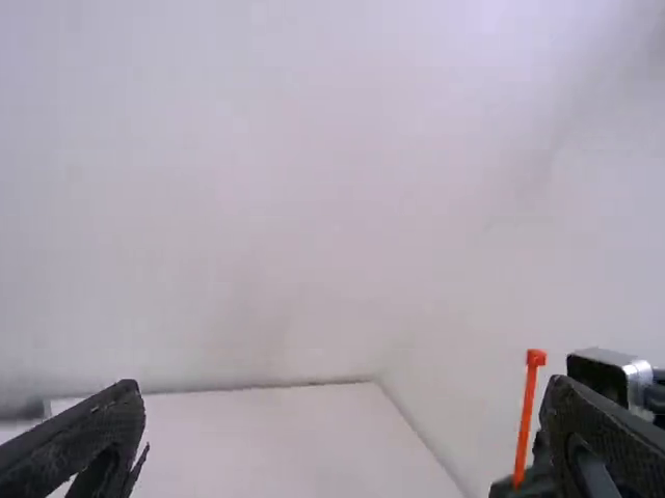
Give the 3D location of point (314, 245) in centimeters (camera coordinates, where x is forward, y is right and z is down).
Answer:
(61.5, -4.1, -1.1)

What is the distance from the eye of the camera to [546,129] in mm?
833

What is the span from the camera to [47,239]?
14.87 inches

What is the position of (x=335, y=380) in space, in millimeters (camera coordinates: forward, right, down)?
(917, -15, 288)

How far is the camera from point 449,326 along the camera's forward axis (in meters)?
1.005

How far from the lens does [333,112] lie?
1.621 feet

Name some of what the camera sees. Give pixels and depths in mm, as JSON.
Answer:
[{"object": "white wall", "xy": [313, 157], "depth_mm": 517}]

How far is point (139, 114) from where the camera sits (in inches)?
14.29

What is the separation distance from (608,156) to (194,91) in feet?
2.894

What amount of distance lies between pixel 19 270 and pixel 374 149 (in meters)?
0.433

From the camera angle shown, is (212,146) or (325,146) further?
(325,146)

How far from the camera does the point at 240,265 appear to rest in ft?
1.804

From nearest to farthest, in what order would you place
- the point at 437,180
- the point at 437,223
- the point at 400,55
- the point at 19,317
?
the point at 19,317, the point at 400,55, the point at 437,180, the point at 437,223

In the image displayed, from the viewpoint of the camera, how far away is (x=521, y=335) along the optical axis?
0.906 meters

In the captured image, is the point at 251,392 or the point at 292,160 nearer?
the point at 292,160

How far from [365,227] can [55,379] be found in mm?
464

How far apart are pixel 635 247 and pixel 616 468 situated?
0.926 metres

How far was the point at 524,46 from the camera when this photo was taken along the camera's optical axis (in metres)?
0.636
